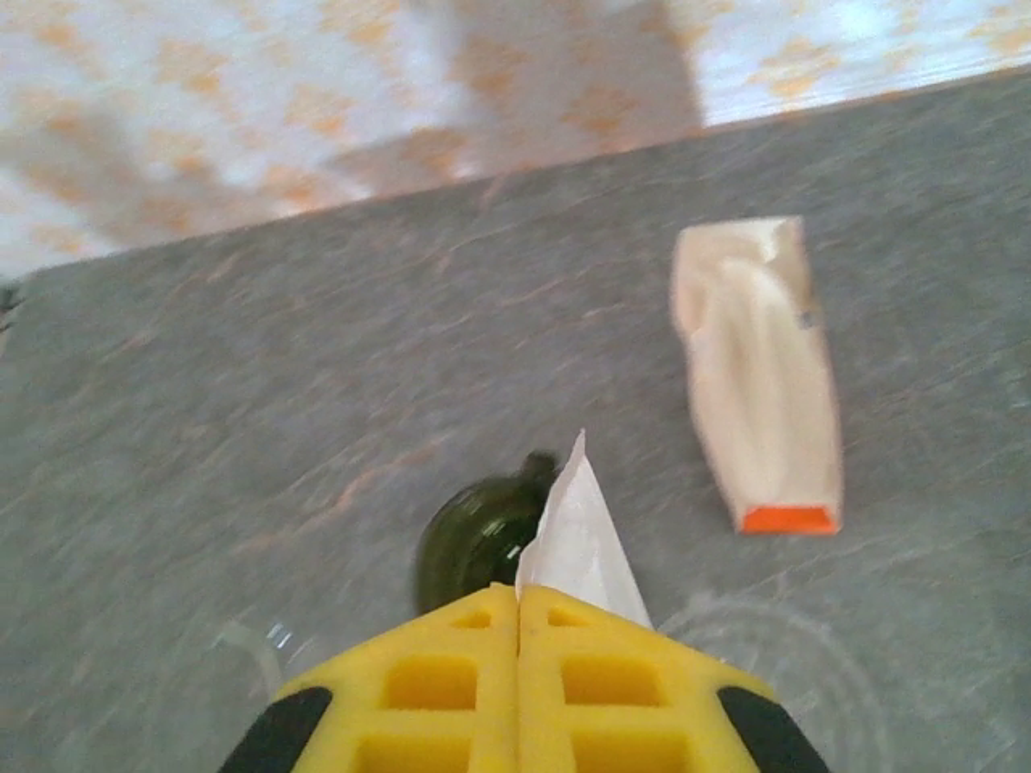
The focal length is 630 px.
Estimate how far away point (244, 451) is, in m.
0.506
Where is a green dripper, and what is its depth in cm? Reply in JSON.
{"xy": [471, 546], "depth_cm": 34.8}
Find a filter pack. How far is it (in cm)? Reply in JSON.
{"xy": [757, 379], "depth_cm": 30.3}
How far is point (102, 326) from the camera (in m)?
0.624
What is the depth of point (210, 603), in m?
0.458
